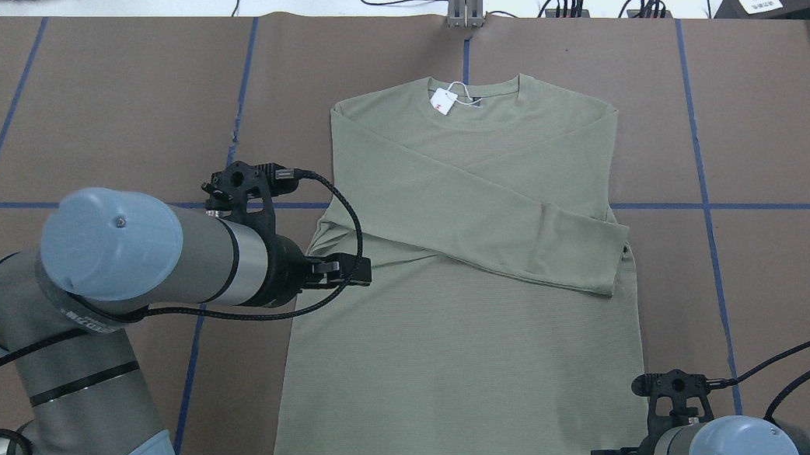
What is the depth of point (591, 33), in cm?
103.1
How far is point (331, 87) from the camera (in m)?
0.978
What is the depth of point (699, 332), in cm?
82.5
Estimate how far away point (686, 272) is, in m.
0.861
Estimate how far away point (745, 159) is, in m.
0.936
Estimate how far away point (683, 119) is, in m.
0.971
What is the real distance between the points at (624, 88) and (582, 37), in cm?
13.7
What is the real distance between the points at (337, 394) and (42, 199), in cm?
60.2
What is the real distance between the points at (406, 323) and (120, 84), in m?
0.694
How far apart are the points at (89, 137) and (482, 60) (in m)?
0.698
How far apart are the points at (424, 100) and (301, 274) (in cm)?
53.3
